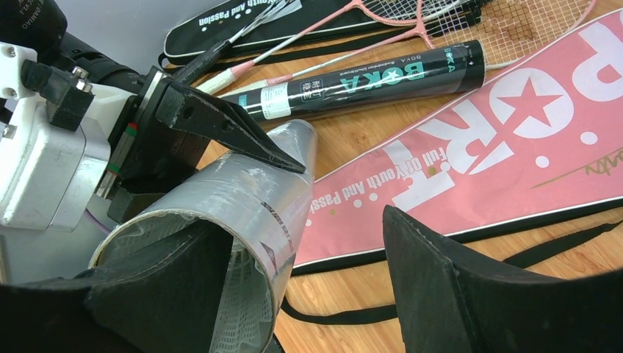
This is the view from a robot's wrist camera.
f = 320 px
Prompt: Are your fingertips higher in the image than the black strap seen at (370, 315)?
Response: Yes.

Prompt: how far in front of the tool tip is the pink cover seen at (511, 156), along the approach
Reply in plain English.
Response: The axial distance from the jaws to the pink cover seen at (511, 156) is 204mm.

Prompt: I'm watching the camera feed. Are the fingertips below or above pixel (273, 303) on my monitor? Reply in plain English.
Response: The fingertips appear above pixel (273, 303) in the 2D image.

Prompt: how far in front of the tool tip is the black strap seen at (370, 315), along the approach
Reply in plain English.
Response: The axial distance from the jaws to the black strap seen at (370, 315) is 40mm.

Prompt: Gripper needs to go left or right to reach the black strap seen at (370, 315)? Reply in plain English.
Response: Relative to my fingers, the black strap seen at (370, 315) is on my right.

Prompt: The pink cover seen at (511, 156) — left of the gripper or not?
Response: no

